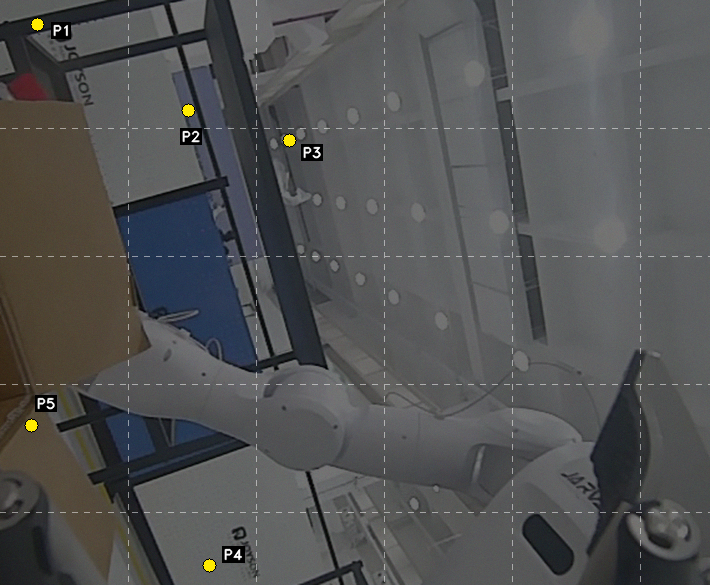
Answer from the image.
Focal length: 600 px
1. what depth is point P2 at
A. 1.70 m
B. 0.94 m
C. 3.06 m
C.
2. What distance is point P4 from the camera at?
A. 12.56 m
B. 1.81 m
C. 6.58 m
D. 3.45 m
D.
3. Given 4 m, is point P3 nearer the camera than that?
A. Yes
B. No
B.
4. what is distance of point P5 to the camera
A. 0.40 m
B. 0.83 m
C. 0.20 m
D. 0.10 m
A.
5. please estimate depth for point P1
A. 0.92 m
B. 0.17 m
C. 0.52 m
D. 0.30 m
A.
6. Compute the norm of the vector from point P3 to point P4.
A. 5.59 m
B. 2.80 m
A.
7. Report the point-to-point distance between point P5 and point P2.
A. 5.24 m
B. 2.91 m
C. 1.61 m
B.
